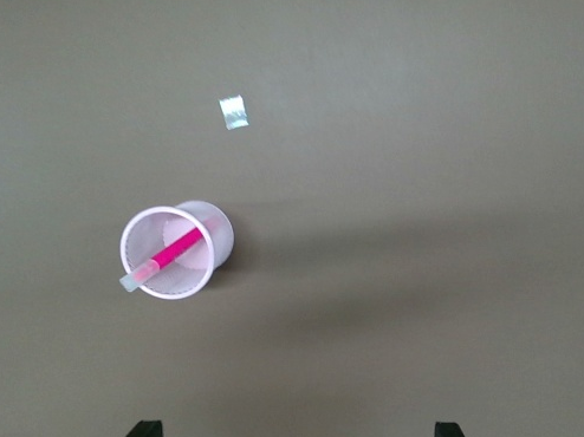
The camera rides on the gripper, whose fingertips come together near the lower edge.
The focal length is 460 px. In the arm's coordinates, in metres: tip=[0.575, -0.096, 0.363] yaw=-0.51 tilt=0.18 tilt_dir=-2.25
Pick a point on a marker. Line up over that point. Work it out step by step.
Marker: at (173, 254)
Where the gripper would land: (329, 229)
Error right in the image ≈ -0.153 m
Error up in the image ≈ -0.007 m
Image right, in the arm's axes = (cos(yaw), sin(yaw)) = (cos(-0.51), sin(-0.51)) = (0.873, -0.488)
Image up, in the arm's axes = (-sin(yaw), cos(yaw)) = (0.488, 0.873)
Move = error right * image right + error up * image up = -0.153 * (0.873, -0.488) + (-0.007) * (0.488, 0.873) = (-0.137, 0.069) m
Goal = tip + move = (0.575, -0.096) + (-0.137, 0.069) = (0.438, -0.027) m
Distance to move = sqrt((-0.137)^2 + 0.069^2) = 0.153 m
Lined up before moving (within 0.02 m)? 0.153 >= 0.02, so no
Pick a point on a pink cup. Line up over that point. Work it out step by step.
Pink cup: at (215, 233)
Where the gripper would land: (329, 229)
Error right in the image ≈ -0.111 m
Error up in the image ≈ 0.012 m
Image right, in the arm's axes = (cos(yaw), sin(yaw)) = (cos(-0.51), sin(-0.51)) = (0.873, -0.488)
Image up, in the arm's axes = (-sin(yaw), cos(yaw)) = (0.488, 0.873)
Move = error right * image right + error up * image up = -0.111 * (0.873, -0.488) + 0.012 * (0.488, 0.873) = (-0.091, 0.065) m
Goal = tip + move = (0.575, -0.096) + (-0.091, 0.065) = (0.484, -0.031) m
Distance to move = sqrt((-0.091)^2 + 0.065^2) = 0.112 m
Lined up before moving (within 0.02 m)? 0.112 >= 0.02, so no
